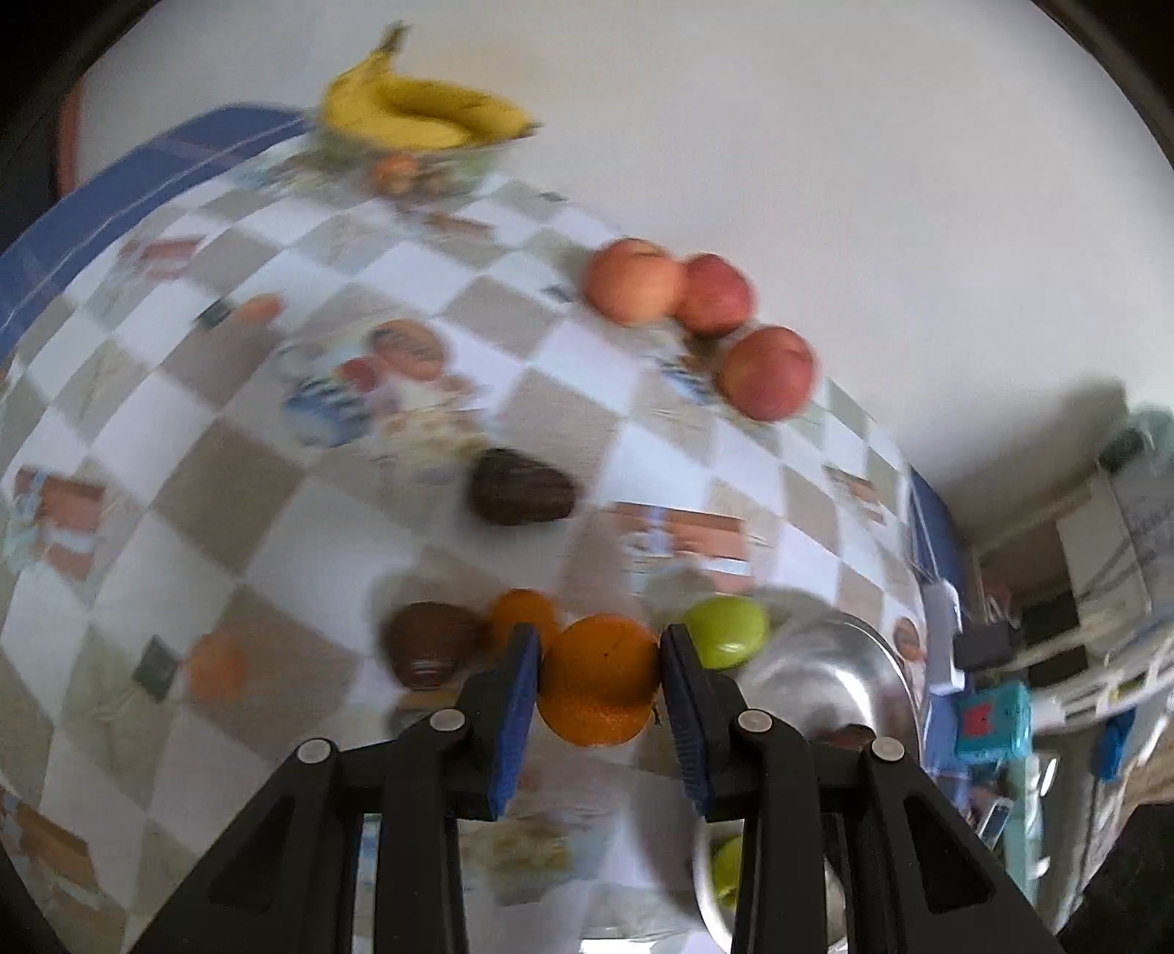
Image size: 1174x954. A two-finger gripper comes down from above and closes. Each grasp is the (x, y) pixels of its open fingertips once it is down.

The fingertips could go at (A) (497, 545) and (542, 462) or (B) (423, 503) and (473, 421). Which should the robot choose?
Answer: A

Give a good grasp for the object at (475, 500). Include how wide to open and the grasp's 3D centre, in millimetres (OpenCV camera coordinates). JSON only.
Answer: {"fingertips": [[489, 429], [539, 568]], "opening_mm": 76, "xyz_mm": [-40, -10, 214]}

